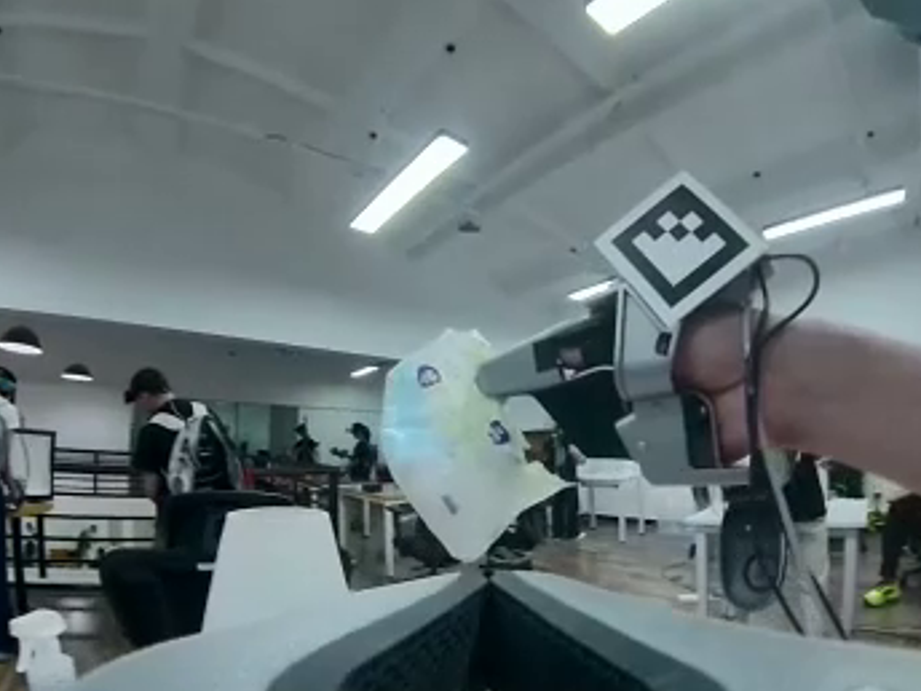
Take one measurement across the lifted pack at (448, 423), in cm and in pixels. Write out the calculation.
Real size ≈ 13.6 cm
Opposite edges: (412, 354), (505, 529)
Size in pixels = √((505 − 412)² + (529 − 354)²) = 198 px
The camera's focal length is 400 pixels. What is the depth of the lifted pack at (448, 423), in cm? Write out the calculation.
Distance from the camera = focal length × real size / size in pixels = 400 × 13.6 / 198 = 27.5 cm
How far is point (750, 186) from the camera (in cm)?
317.5
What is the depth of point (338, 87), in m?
2.463
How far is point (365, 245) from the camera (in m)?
4.222
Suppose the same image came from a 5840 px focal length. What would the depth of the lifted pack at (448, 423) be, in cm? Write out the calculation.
Distance from the camera = focal length × real size / size in pixels = 5840 × 13.6 / 198 = 401.1 cm
